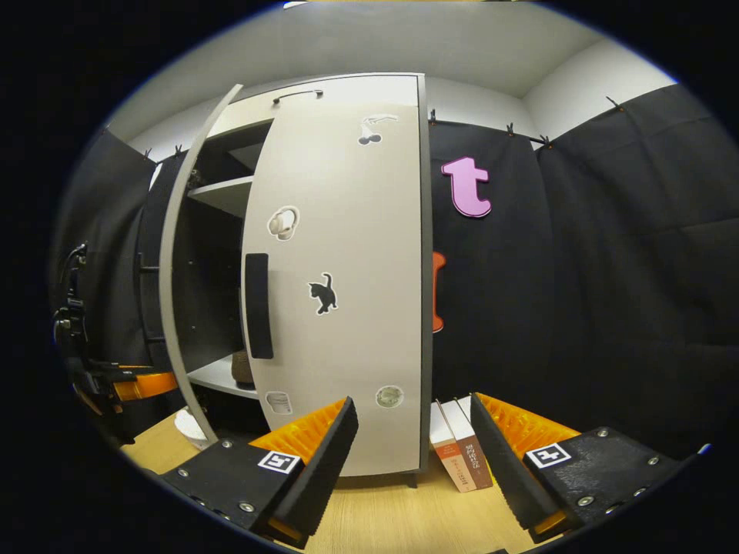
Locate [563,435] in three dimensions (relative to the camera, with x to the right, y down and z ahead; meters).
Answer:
(0.083, 0.082, 0.061)

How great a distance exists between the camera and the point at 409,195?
14.16 inches

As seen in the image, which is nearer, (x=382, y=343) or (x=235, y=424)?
(x=382, y=343)

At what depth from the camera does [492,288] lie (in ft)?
2.493

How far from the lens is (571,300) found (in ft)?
2.224

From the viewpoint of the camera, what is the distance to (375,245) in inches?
13.98

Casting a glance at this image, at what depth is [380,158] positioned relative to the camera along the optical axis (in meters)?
0.364

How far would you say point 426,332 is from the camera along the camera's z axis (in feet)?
1.153

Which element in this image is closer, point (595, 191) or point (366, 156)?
point (366, 156)

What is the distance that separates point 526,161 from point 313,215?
3.244 ft

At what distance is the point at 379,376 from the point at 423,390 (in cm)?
7.9

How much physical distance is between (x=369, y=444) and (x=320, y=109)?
0.727 m

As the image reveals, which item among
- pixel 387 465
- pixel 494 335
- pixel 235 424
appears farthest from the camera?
pixel 494 335

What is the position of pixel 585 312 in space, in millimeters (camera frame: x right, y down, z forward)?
(750, 138, 608)

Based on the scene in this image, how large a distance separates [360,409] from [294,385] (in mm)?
115

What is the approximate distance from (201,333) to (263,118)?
1.876 feet

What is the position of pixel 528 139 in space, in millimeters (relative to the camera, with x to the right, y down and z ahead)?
(717, -764, 813)

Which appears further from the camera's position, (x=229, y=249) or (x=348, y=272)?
(x=229, y=249)

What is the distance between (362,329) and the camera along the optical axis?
0.349m

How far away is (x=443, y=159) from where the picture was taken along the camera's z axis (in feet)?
2.671

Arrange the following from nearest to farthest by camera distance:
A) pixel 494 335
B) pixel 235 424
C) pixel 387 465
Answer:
pixel 387 465 → pixel 235 424 → pixel 494 335

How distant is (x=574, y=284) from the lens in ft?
2.208

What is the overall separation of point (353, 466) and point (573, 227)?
1097 mm
